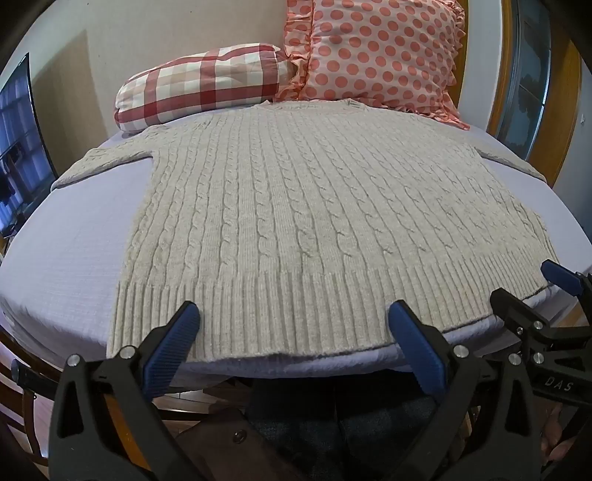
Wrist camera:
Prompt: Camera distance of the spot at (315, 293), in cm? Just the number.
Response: 11.6

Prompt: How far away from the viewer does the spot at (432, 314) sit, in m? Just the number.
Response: 0.105

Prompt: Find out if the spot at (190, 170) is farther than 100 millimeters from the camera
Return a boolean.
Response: True

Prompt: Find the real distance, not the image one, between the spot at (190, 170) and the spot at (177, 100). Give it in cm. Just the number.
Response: 29.9

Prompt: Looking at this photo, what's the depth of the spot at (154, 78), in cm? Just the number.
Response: 33.2

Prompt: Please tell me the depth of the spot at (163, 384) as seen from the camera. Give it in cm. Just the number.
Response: 6.2

